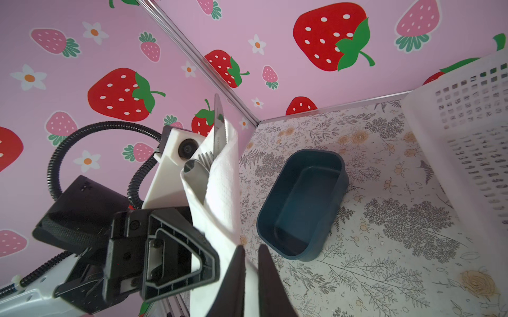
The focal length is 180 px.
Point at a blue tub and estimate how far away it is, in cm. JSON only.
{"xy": [299, 210], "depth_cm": 46.5}
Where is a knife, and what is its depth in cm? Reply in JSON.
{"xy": [219, 127], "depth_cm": 13.8}
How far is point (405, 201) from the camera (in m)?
0.330
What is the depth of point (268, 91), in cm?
73.5
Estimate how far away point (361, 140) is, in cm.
46.1
